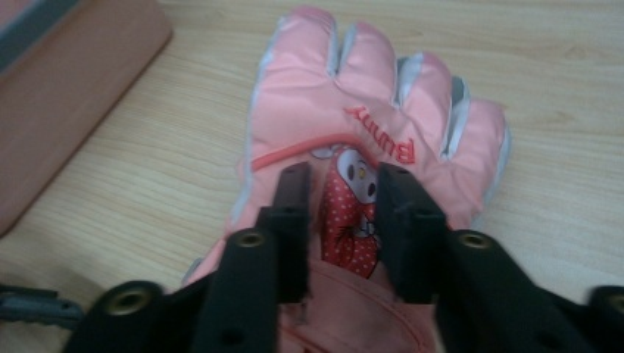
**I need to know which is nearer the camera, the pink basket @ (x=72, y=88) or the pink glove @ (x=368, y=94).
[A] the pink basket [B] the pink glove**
B

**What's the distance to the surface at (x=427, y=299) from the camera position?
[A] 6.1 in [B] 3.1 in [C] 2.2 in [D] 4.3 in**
B

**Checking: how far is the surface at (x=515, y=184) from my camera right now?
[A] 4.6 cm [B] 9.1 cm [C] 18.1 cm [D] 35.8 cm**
C

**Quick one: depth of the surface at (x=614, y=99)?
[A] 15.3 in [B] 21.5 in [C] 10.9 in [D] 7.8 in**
D

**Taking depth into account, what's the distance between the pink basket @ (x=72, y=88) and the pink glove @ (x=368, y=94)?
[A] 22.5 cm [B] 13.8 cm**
A

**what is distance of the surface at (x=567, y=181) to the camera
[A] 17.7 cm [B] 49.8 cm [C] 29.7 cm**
A

